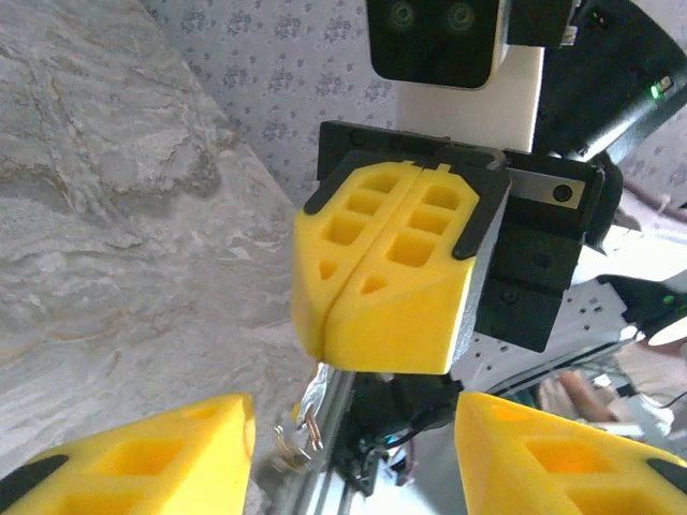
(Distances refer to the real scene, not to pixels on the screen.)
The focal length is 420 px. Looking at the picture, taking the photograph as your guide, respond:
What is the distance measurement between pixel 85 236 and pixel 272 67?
0.499 m

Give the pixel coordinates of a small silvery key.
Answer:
(312, 392)

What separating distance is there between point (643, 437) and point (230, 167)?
85.9 cm

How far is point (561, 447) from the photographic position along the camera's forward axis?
0.071 meters

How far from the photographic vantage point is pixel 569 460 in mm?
71

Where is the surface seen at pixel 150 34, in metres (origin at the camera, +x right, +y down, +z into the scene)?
(-0.308, -0.348, 0.649)

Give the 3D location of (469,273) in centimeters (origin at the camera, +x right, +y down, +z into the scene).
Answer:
(2.8, 0.3, 9.7)

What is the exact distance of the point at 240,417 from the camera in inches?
3.31

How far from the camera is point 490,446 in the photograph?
7.1 cm

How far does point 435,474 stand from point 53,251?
0.596 meters

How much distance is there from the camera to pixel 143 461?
73 millimetres

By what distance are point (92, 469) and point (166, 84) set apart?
65.8 centimetres

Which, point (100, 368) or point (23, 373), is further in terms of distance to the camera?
point (100, 368)

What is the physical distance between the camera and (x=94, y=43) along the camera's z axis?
517 mm

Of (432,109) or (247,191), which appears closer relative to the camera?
(432,109)

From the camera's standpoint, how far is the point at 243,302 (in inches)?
19.38

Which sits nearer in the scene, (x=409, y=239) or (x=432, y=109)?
(x=409, y=239)

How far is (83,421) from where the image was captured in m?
0.284

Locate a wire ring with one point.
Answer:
[283,443]
